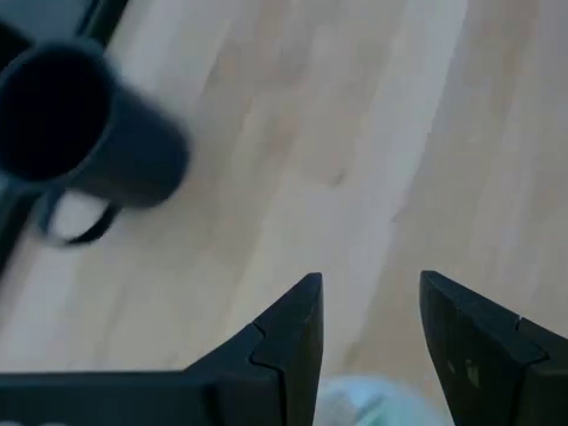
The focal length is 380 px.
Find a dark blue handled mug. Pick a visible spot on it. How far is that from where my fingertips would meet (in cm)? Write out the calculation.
Where the fingertips would meet: at (368, 283), depth ≈ 11.0 cm
Dark blue handled mug: at (78, 137), depth ≈ 28.8 cm
Forward = object depth − fingertip depth = 28.8 − 11.0 = 17.8 cm
Right of the fingertips ≈ -20.4 cm
Down from the fingertips ≈ -7.9 cm
Straight-line distance = √(forward² + right² + down²) = √(17.8² + (-20.4)² + (-7.9)²) = 28.2 cm
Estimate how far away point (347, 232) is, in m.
0.274
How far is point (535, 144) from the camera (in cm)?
26.0
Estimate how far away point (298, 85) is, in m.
0.305
